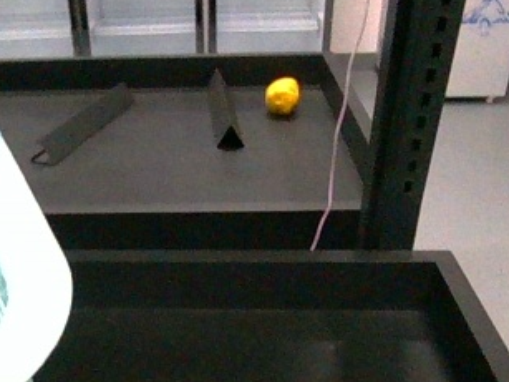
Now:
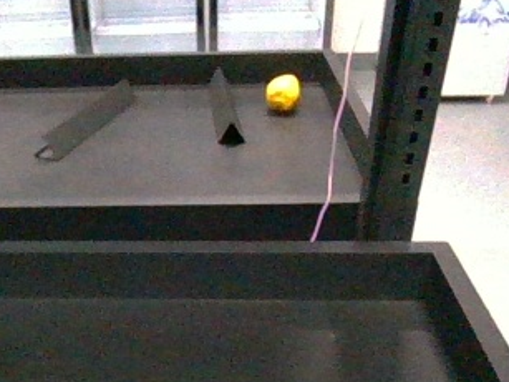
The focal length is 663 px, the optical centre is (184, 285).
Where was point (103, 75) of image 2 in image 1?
[102, 77]
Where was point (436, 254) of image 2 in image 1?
[439, 264]
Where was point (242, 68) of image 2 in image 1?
[242, 71]
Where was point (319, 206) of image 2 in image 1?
[319, 213]
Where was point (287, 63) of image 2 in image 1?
[286, 66]
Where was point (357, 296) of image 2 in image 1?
[358, 305]
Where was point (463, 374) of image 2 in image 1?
out of view
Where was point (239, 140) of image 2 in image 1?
[238, 144]
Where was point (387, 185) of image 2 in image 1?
[388, 192]
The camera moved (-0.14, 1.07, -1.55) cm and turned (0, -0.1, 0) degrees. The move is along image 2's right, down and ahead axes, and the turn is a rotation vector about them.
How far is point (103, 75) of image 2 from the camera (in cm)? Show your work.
Same point in image 1: (102, 77)
Lens distortion: small
Without the rotation = (102, 77) rotated by (0, 0.1, 0) degrees = (103, 77)
Disparity in y = 77 - 75 = 2 px, too small to triangulate
Depth by eye ~ 148.8 cm
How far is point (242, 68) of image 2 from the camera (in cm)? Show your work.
Same point in image 1: (242, 71)
Lens distortion: small
Without the rotation = (242, 71) rotated by (0, 0.1, 0) degrees = (243, 71)
Disparity in y = 71 - 68 = 3 px, too small to triangulate
Depth by eye ~ 146.9 cm
